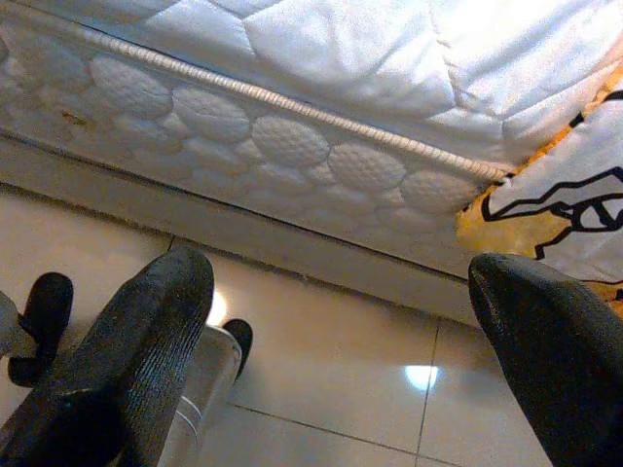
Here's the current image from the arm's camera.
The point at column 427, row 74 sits 25.2cm from the camera.
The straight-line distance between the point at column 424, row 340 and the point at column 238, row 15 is 62.4cm.
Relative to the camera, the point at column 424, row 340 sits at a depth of 71.1cm.
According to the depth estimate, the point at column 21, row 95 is 37.3cm from the camera.
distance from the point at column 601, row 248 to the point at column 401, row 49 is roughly 23.3cm
